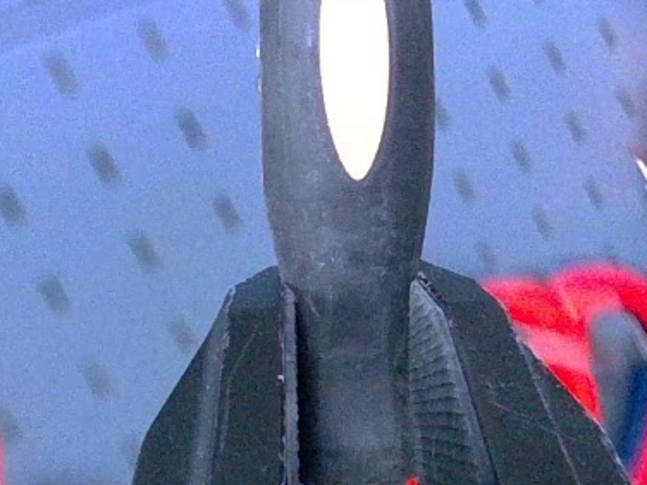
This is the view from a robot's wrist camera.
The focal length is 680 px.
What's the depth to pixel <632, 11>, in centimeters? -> 23.9 cm
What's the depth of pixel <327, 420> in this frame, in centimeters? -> 8.7 cm
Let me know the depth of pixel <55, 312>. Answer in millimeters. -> 167 mm
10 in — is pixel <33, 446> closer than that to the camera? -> Yes
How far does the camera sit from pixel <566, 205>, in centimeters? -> 23.2 cm
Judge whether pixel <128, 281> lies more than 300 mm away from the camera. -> No
